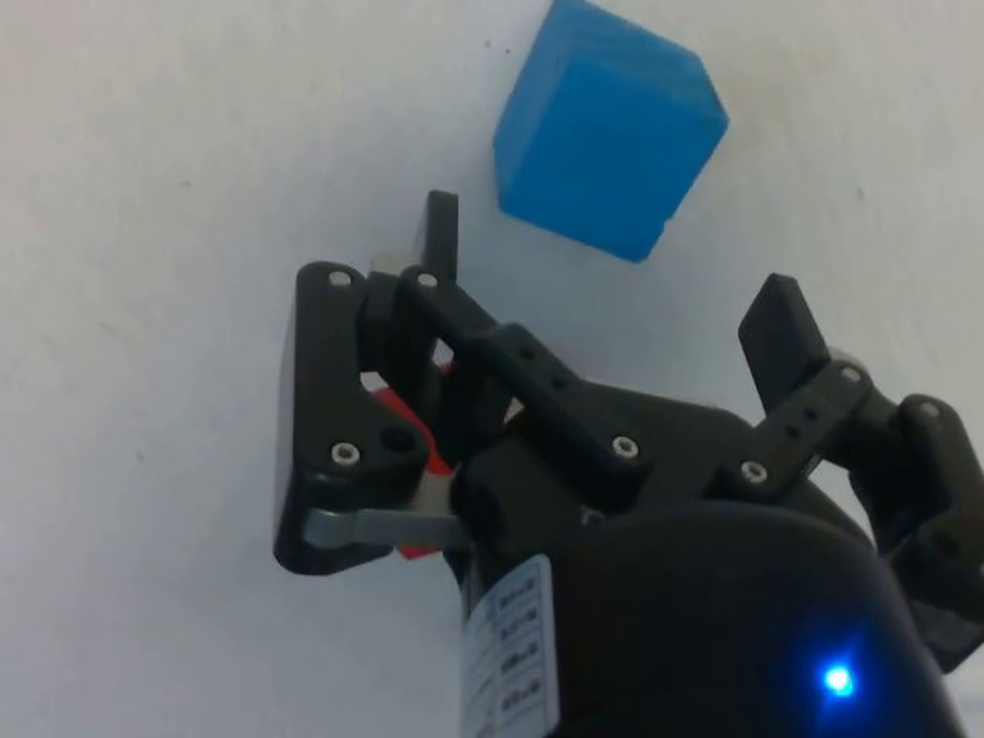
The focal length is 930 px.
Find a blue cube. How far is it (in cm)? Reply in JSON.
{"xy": [608, 132], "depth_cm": 25.3}
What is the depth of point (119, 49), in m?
0.289
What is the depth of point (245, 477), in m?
0.407
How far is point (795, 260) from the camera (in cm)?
34.2
